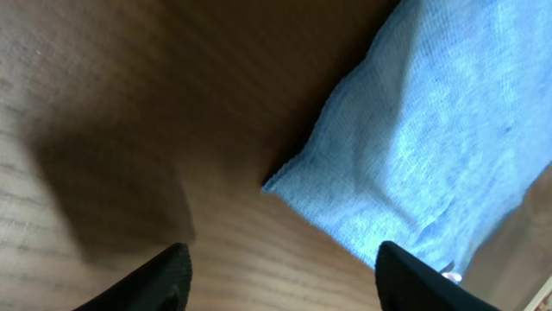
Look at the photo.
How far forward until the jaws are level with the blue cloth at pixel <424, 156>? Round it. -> Approximately 7 cm.
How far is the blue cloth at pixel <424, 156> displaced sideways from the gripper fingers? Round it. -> Roughly 8 cm to the right for the blue cloth at pixel <424, 156>.
